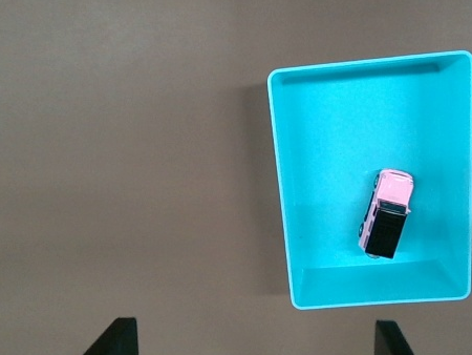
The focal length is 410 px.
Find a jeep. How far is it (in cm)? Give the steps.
Location: (387, 214)
Opposite edges: (374, 257), (400, 171)
Apparent size = sqrt((400 - 374)^2 + (257 - 171)^2) = 90 px
Physical size ≈ 12.6 cm
Distance = focal length * physical size / apparent size = 410 * 12.6 / 90 = 57.4 cm
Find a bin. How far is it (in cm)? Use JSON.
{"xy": [282, 192], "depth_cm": 50.8}
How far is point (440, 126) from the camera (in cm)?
55.2
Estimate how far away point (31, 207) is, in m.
0.639
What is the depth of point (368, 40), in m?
0.554
